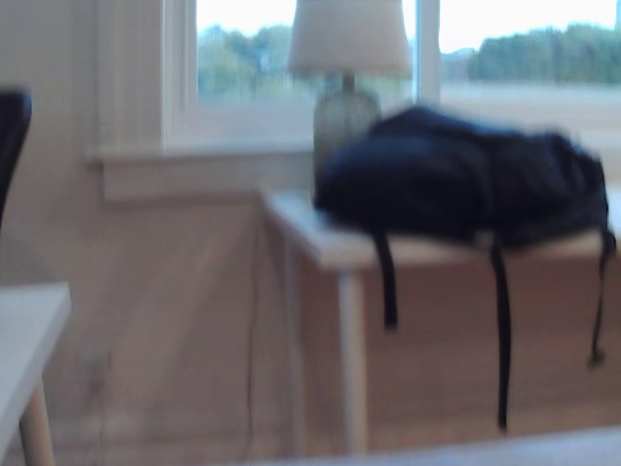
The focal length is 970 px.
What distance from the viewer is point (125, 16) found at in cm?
143.8

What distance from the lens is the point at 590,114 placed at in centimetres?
164.1

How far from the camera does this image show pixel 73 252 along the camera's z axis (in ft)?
4.893

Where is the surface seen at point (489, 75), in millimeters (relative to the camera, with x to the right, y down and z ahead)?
(300, -272, 1606)

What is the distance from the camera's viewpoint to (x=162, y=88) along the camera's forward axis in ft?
4.807

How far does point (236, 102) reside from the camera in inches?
60.16

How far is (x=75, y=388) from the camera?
153.3 centimetres

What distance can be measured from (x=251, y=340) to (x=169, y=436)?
0.714 feet

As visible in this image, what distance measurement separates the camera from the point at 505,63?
1607 mm

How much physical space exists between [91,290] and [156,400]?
0.703 feet

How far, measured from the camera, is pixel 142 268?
1.513m

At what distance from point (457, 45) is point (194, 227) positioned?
1.743 ft

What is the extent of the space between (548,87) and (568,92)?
3.8cm

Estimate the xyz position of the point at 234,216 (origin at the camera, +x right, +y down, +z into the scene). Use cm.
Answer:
(-11.9, -2.7, 151.6)

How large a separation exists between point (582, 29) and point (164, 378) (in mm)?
932

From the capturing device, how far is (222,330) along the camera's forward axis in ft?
5.077

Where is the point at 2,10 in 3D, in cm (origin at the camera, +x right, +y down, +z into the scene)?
(-48.8, -35.9, 140.4)
